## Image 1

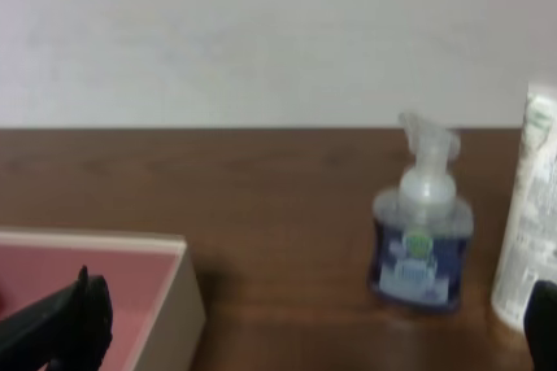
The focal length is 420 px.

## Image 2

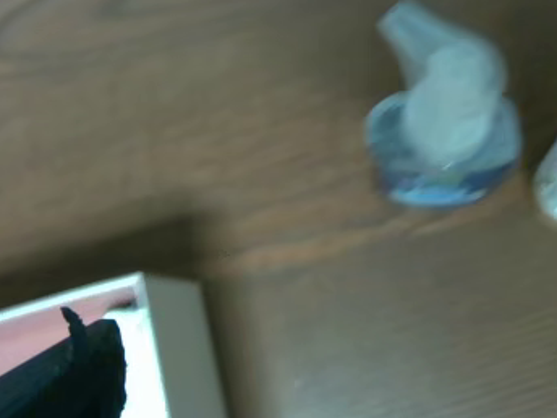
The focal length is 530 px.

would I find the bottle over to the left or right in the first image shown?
right

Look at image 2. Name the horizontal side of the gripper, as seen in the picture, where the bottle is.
right

